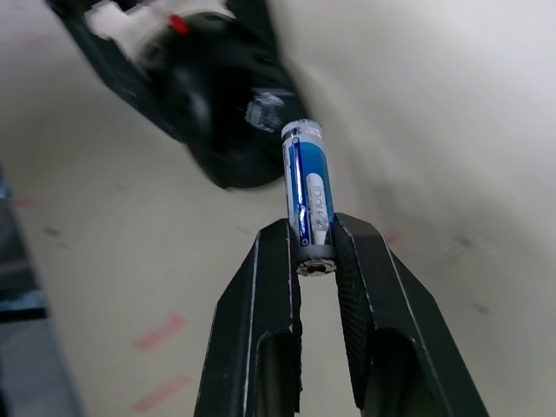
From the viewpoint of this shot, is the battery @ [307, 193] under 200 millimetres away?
Yes
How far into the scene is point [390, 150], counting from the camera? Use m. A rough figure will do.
0.16 metres
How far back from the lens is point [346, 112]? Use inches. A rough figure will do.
6 inches
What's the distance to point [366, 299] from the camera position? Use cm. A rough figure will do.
6 centimetres
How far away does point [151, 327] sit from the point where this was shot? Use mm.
136 millimetres
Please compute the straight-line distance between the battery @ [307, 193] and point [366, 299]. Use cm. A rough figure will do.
4 centimetres
